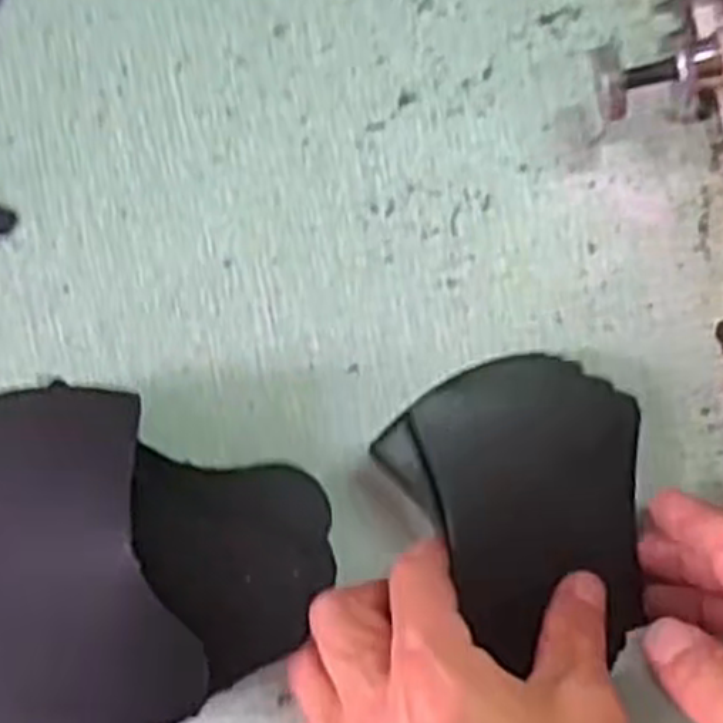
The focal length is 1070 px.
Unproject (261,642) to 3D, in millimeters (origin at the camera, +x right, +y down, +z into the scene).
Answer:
(-33, 92, 350)

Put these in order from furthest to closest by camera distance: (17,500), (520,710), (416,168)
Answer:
(416,168) > (17,500) > (520,710)

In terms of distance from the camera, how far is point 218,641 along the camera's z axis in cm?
34.3

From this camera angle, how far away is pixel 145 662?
13.28 inches

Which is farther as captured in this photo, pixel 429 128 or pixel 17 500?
pixel 429 128

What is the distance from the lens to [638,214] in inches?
15.31

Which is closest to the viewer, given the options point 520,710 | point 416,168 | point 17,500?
point 520,710

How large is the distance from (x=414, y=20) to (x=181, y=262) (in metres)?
0.124

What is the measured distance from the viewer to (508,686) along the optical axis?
298 millimetres

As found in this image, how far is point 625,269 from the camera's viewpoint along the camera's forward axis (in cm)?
38.7

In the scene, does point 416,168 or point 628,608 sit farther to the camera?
point 416,168

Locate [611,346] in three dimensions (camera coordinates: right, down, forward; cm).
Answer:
(9.1, -0.5, 38.4)

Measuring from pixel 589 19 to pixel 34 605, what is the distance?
0.282m

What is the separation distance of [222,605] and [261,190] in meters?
0.152

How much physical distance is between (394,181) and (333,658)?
17.3 cm

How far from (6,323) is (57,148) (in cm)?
6.8

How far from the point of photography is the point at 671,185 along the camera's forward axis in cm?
38.9

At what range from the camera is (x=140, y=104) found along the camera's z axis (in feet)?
1.328

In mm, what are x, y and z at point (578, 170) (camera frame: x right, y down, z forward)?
(80, -70, 392)

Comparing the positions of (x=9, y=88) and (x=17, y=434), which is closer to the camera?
(x=17, y=434)

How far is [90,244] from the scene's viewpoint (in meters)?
0.402

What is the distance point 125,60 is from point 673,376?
9.19 inches

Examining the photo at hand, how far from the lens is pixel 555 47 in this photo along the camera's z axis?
15.57 inches
